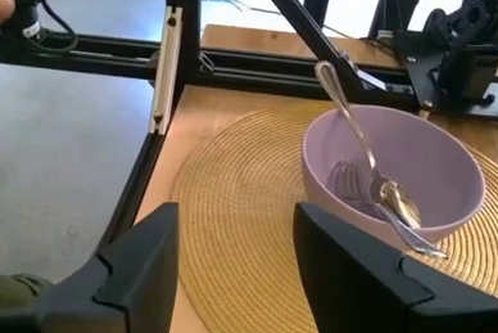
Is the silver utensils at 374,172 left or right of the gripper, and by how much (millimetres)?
155 right

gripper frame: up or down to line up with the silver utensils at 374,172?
down

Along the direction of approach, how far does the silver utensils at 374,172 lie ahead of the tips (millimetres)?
273

